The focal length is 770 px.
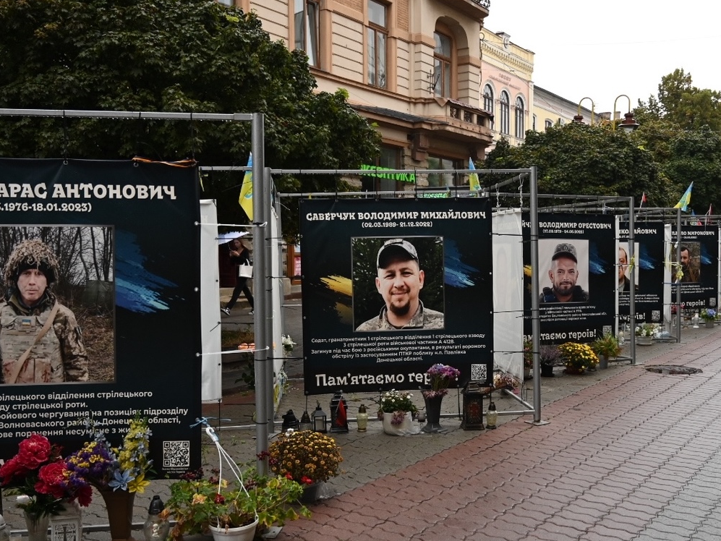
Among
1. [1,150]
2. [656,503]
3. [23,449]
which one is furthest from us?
[1,150]

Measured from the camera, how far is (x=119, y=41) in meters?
12.1

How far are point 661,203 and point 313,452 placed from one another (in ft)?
79.1

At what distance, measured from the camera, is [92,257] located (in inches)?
241

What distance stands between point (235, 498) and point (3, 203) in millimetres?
2869

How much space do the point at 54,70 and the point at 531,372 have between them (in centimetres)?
946

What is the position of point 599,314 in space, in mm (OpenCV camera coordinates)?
(4434, 824, 14087)

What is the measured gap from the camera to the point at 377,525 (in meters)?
6.52

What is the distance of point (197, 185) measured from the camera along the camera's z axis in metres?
6.29

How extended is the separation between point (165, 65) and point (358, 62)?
15.4m

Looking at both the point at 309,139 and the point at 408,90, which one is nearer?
the point at 309,139

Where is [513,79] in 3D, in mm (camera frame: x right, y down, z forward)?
(8512, -10618, 42919)

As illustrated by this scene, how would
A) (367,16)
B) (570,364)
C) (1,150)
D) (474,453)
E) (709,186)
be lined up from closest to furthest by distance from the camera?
(474,453), (1,150), (570,364), (367,16), (709,186)

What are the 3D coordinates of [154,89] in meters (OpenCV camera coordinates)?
(-3.29, -2.90, 12.70)

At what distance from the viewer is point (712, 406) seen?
11.4m

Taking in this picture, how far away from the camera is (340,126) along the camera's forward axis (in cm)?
1615

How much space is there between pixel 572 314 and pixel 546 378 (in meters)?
1.34

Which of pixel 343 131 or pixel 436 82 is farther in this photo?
pixel 436 82

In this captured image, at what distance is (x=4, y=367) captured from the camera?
6.01m

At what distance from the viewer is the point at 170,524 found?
619 centimetres

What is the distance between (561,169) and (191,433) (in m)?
22.1

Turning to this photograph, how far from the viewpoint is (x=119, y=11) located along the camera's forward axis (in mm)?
12573

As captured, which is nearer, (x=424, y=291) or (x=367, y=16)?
(x=424, y=291)
